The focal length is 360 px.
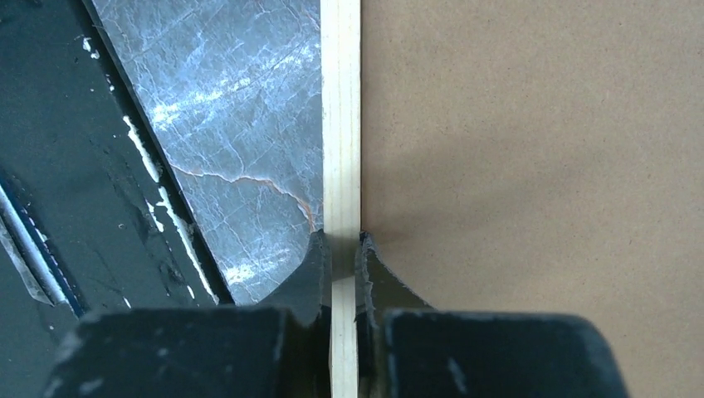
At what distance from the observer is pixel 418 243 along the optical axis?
0.521 feet

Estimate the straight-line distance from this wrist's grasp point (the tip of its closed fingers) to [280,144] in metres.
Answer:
0.051

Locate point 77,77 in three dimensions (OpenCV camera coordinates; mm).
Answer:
(-113, -51, 148)

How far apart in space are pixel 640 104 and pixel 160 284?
0.224 meters

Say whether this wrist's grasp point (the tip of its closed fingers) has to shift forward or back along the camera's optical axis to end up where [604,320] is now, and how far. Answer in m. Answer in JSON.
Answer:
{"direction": "forward", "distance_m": 0.019}

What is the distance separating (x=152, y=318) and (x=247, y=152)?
0.427 ft

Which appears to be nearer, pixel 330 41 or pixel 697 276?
pixel 330 41

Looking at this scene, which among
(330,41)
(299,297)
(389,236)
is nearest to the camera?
(299,297)

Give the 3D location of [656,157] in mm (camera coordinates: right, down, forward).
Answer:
(131, -18, 152)

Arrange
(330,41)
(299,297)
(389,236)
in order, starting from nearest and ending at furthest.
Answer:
(299,297) < (330,41) < (389,236)

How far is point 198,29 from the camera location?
14.7cm

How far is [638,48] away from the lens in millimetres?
143

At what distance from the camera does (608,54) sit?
0.144 metres

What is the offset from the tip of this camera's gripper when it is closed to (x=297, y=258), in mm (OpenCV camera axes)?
(-23, 10, 16)

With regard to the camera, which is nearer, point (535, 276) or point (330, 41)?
point (330, 41)

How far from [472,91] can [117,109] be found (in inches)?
5.86

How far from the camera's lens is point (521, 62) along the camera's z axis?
0.144 meters

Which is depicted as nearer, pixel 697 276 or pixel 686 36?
pixel 686 36

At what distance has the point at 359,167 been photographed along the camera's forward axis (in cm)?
14.1

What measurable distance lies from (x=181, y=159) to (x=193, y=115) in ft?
0.065

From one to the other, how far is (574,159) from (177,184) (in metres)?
0.173

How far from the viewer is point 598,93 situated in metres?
0.147

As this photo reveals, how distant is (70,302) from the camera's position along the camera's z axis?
0.535 ft

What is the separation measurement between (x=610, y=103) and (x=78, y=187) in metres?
0.230

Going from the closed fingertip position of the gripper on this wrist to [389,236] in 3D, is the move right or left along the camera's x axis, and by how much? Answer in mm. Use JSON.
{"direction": "right", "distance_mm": 19}

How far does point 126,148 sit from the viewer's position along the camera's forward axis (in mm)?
154

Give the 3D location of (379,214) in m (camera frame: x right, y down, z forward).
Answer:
(0.013, 0.006, 0.155)
